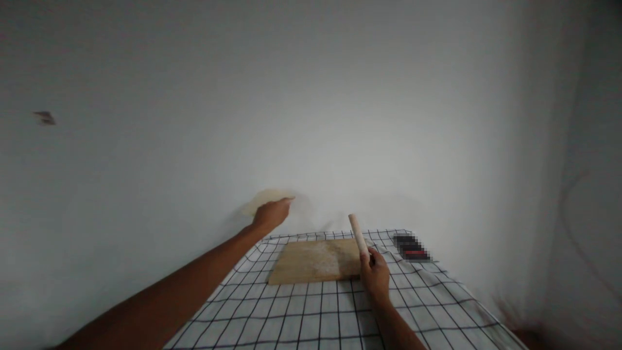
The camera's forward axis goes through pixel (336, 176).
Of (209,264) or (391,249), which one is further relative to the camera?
(391,249)

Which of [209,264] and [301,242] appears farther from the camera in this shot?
[301,242]

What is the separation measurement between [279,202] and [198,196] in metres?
0.405

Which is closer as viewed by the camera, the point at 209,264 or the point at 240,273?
the point at 209,264

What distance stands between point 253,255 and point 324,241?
0.254 meters

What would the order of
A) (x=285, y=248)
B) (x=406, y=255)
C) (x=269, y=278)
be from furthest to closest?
(x=285, y=248) → (x=406, y=255) → (x=269, y=278)

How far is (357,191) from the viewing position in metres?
0.640

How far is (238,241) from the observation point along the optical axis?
307mm

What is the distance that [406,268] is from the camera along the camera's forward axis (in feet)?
1.470

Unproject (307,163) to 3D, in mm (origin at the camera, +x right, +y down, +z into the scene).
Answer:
(-117, -67, 621)

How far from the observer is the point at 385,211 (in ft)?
2.103

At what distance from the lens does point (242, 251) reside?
0.302m

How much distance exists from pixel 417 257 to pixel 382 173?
388 mm

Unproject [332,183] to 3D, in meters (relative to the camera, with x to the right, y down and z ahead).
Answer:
(-0.018, 0.041, 0.641)

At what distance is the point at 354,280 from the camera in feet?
1.358

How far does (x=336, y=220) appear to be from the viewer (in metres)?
0.664

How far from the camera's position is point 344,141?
610 mm

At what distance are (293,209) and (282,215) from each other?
10.18 inches

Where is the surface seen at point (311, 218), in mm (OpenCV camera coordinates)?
(-110, 242, 664)

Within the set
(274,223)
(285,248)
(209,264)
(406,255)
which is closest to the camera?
(209,264)

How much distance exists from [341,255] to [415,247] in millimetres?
266

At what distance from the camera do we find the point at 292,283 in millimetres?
416

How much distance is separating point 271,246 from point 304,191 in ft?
1.003
